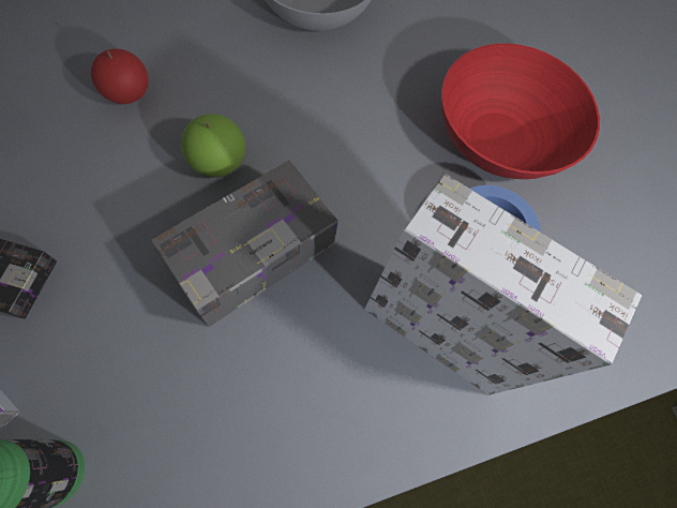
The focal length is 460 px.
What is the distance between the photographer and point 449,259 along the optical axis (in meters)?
0.32

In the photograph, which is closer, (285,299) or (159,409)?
(159,409)

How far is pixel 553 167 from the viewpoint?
570 mm

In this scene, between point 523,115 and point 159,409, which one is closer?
point 159,409

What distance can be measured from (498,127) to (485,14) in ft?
0.70

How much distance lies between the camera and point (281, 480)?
44.8cm

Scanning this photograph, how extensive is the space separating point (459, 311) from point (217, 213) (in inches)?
10.22

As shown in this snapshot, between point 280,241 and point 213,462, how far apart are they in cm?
22.4

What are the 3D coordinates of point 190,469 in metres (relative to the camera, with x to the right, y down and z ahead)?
(-0.143, 0.208, 0.445)

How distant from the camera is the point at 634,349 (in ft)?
1.73

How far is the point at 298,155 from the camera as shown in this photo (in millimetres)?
588

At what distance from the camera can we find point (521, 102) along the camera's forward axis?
632 mm

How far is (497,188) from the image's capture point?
53.7cm

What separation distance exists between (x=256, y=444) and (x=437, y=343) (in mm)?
205

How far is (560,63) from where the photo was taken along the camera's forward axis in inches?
23.23

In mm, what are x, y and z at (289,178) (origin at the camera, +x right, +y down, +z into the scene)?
(-53, -81, 500)

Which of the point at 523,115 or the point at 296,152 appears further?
the point at 523,115
